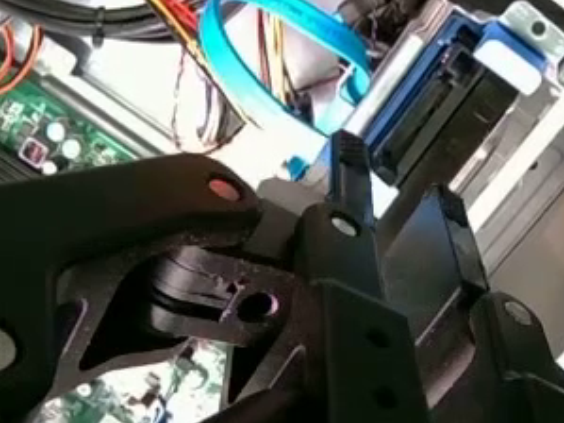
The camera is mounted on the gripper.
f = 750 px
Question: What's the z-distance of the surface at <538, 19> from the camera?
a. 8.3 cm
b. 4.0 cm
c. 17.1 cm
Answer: c.

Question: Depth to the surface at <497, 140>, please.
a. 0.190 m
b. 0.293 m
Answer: a.

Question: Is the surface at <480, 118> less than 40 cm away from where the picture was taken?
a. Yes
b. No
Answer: a.

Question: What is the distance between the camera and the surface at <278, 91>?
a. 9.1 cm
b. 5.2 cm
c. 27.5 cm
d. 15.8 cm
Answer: c.

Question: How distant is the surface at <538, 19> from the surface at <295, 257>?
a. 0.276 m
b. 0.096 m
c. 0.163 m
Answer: b.

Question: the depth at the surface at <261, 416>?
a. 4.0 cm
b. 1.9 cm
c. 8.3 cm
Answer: c.

